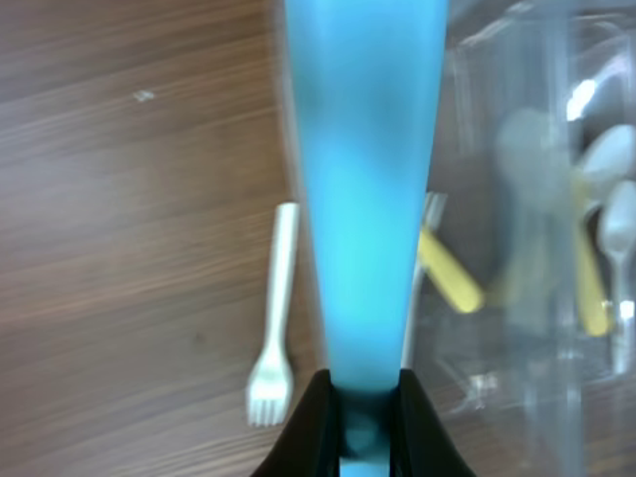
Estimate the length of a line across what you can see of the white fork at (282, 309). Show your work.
Physical span ≈ 15.9 cm
Opposite edges: (263, 425), (298, 216)
Span in the image = √((298 - 263)² + (425 - 216)²) = 212 px
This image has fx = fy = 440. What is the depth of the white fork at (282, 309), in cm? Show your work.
Distance from the camera = focal length · physical span / span in the image = 440 · 15.9 / 212 = 33.0 cm
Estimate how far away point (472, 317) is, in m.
0.336
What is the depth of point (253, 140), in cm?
28.6
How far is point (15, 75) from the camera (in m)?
0.257
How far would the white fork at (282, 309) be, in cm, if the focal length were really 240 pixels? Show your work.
Distance from the camera = focal length · physical span / span in the image = 240 · 15.9 / 212 = 18.0 cm
